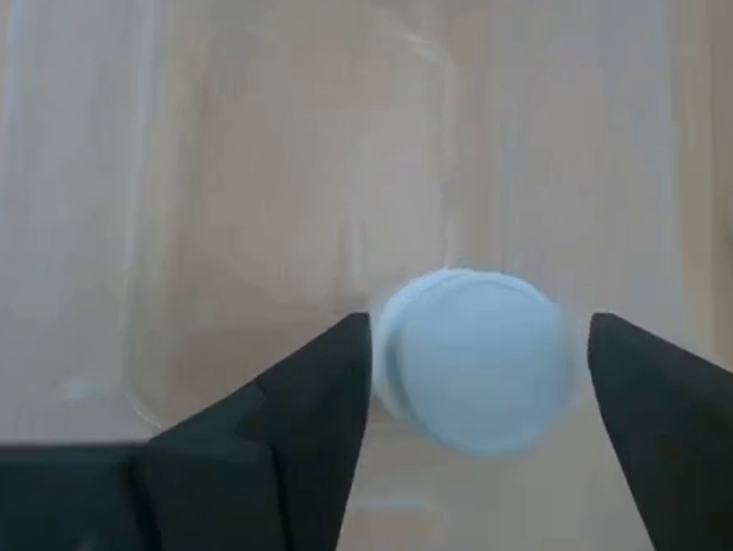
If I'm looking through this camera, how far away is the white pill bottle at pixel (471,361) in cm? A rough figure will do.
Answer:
10 cm
